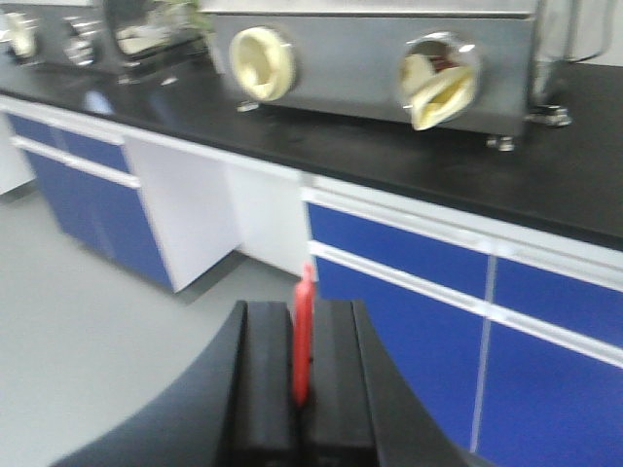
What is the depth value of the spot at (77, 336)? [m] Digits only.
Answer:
1.649
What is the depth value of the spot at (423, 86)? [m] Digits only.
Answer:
0.835
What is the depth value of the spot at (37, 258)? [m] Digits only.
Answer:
2.080
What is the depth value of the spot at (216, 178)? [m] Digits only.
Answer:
1.688
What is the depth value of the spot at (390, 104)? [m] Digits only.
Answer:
0.905
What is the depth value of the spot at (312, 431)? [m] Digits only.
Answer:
0.077
